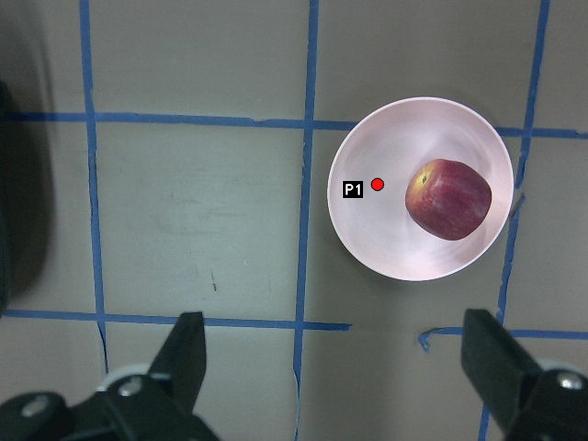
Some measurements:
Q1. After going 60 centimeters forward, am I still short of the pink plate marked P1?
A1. No.

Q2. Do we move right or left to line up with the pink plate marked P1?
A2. right

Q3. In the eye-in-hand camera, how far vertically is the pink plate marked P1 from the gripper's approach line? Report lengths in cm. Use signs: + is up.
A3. +1.1

